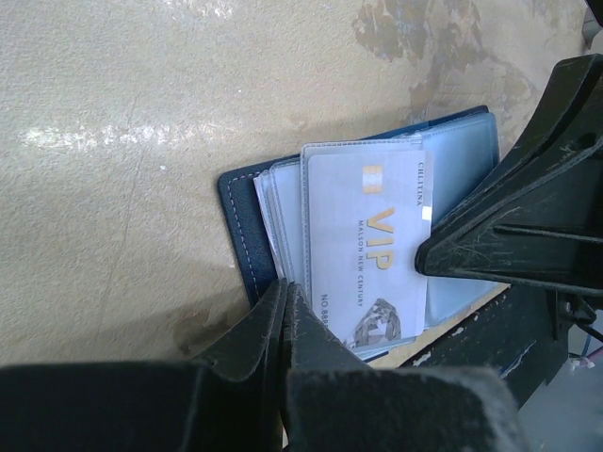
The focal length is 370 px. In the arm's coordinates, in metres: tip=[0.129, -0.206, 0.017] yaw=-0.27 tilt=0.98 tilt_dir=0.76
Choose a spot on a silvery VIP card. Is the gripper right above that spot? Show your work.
Silvery VIP card: at (369, 198)
Going straight down, the gripper lands at: (277, 286)
Gap right in the picture ≈ 0.028 m
Gap up in the picture ≈ 0.037 m
Picture right, in the arm's axes = (cos(yaw), sin(yaw)) = (cos(-0.27), sin(-0.27)) = (0.964, -0.267)
Picture up, in the arm's axes = (-sin(yaw), cos(yaw)) = (0.267, 0.964)
Move = gap right · picture right + gap up · picture up = 0.028 · (0.964, -0.267) + 0.037 · (0.267, 0.964) = (0.037, 0.028) m
Goal = tip + move = (0.129, -0.206) + (0.037, 0.028) = (0.166, -0.178) m
Length of the move = √(0.037² + 0.028²) = 0.046 m
Lined up (within 0.02 m)? 0.046 ≥ 0.02, so no
